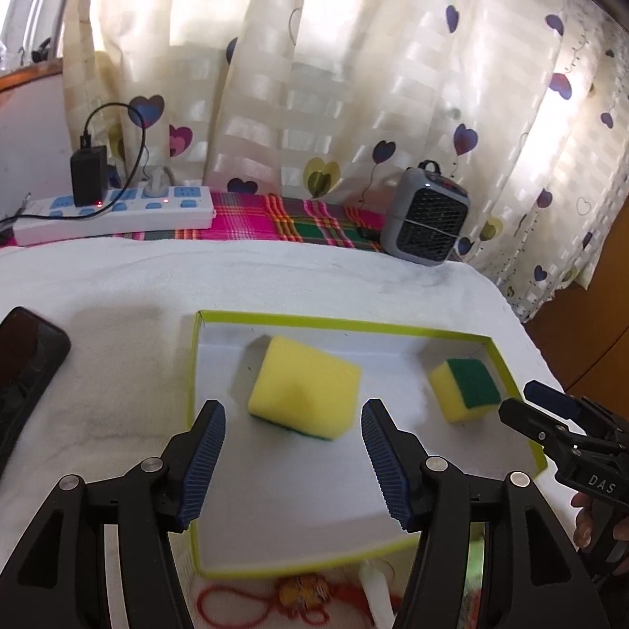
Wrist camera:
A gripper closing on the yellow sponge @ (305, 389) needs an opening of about 6.1 cm.
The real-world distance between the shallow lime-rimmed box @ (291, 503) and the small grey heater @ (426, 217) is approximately 36.5 cm.
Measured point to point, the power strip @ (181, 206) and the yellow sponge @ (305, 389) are 25.9 cm apart.
